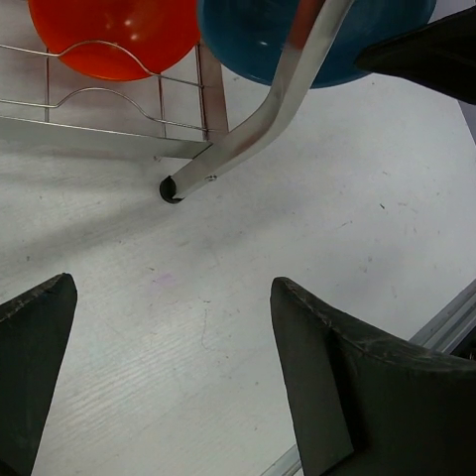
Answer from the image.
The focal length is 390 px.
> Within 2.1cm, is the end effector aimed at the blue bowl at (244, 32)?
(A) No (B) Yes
A
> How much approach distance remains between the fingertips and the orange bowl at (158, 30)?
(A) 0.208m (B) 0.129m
A
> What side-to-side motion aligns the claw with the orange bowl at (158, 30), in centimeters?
Left 1.5cm.
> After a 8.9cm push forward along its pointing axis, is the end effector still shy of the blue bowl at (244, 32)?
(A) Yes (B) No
A
